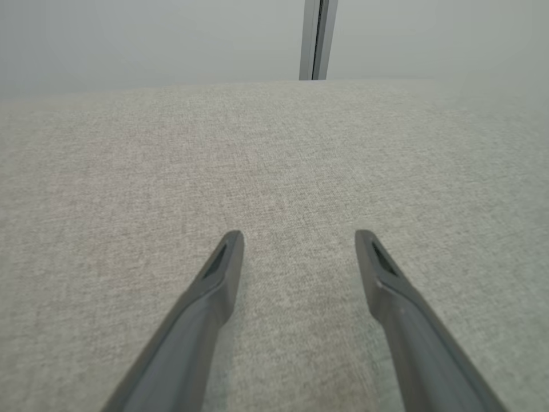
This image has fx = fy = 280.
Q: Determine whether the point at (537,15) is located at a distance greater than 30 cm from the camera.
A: Yes.
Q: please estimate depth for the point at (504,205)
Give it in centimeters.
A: 14.3
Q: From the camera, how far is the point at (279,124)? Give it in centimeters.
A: 20.5
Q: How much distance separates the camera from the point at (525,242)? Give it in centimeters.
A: 12.4
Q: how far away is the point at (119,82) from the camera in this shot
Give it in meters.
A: 0.518
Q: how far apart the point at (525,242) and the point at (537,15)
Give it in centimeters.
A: 84.2
